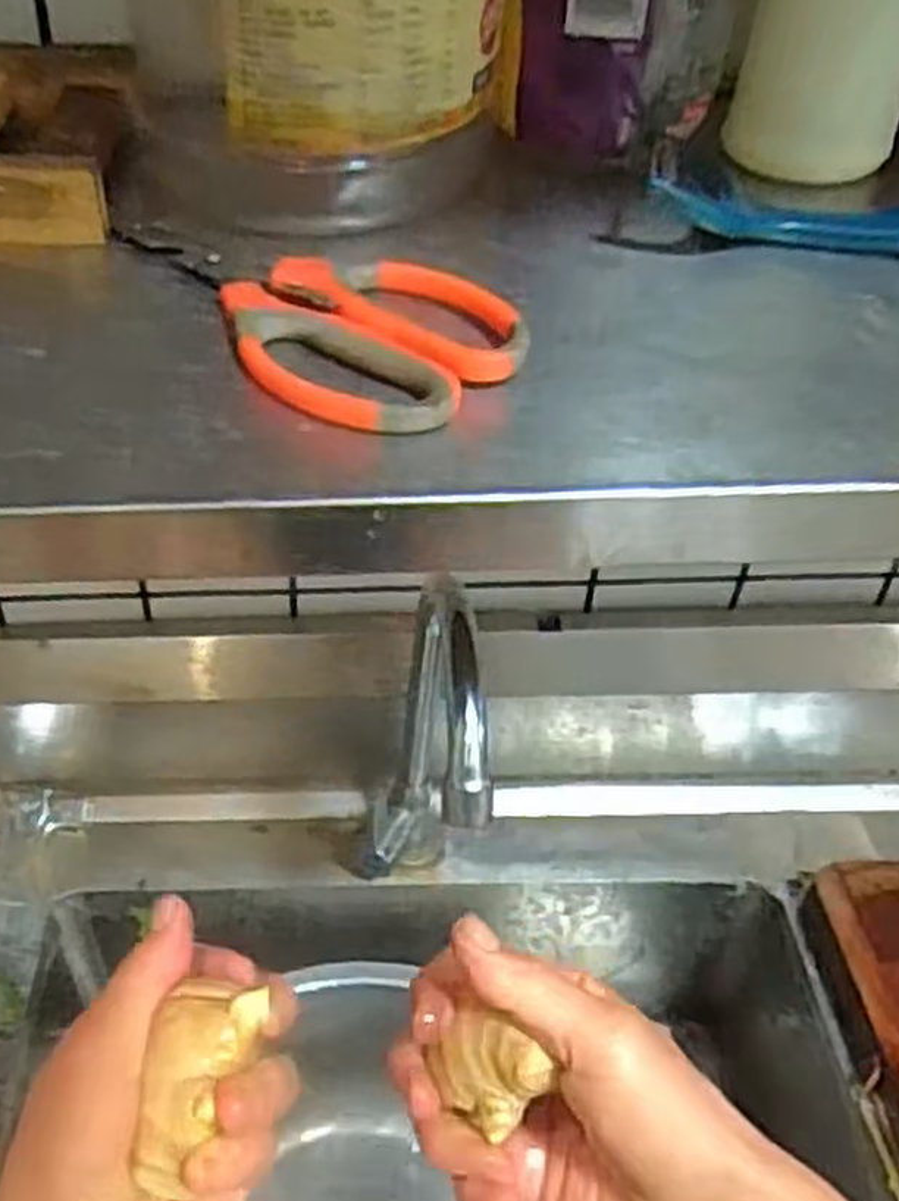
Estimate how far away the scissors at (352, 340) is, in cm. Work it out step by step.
Edges: (122, 234), (525, 356)
Real span across the view ≈ 14.1 cm
Apparent span = sqrt((525 - 122)^2 + (356 - 234)^2) = 421 px
Focal length ≈ 1070 px
Depth = focal length * real span / apparent span = 1070 * 14.1 / 421 = 35.8 cm
